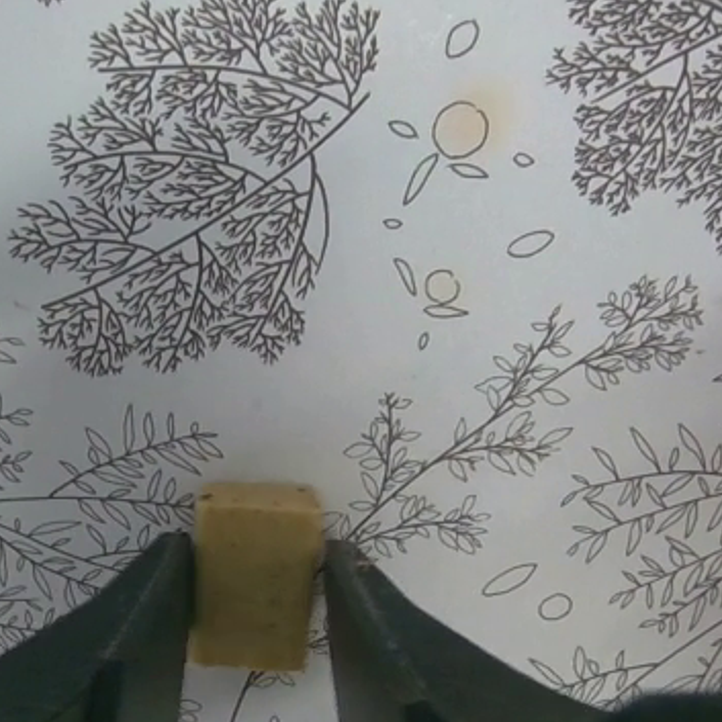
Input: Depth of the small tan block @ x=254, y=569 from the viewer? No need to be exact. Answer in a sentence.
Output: From the look of it, the small tan block @ x=254, y=569 is 6 inches from the camera.
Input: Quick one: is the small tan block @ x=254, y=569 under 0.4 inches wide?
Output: Nope.
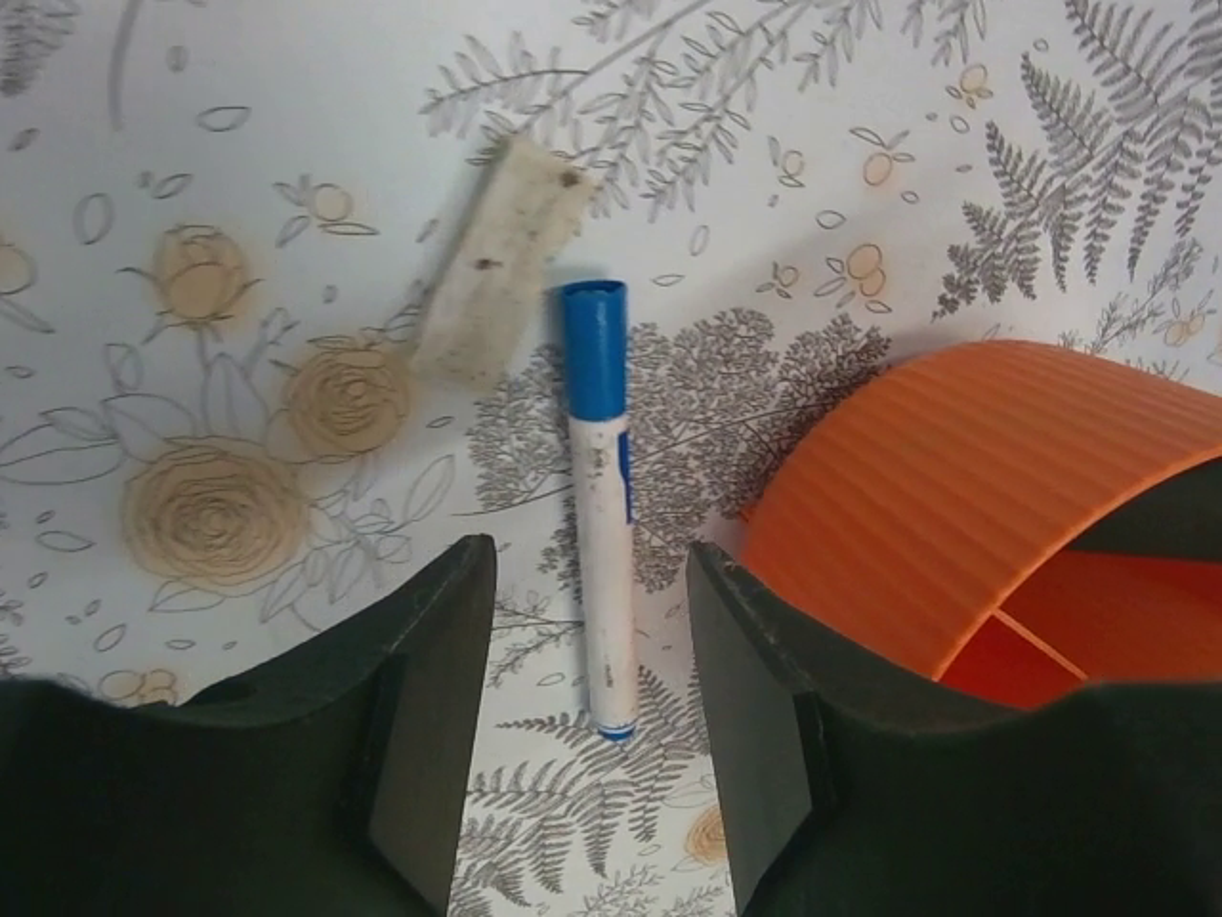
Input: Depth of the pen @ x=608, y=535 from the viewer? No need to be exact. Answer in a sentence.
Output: From the look of it, the pen @ x=608, y=535 is 8 inches from the camera.
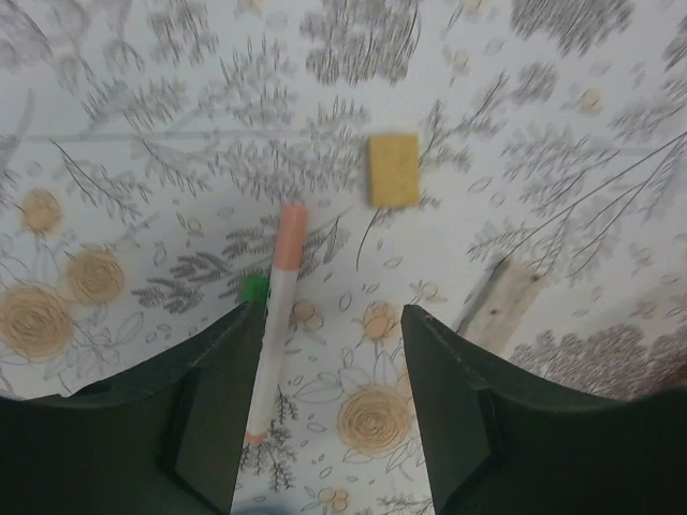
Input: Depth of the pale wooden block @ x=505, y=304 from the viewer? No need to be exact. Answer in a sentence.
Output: From the look of it, the pale wooden block @ x=505, y=304 is 8 inches from the camera.
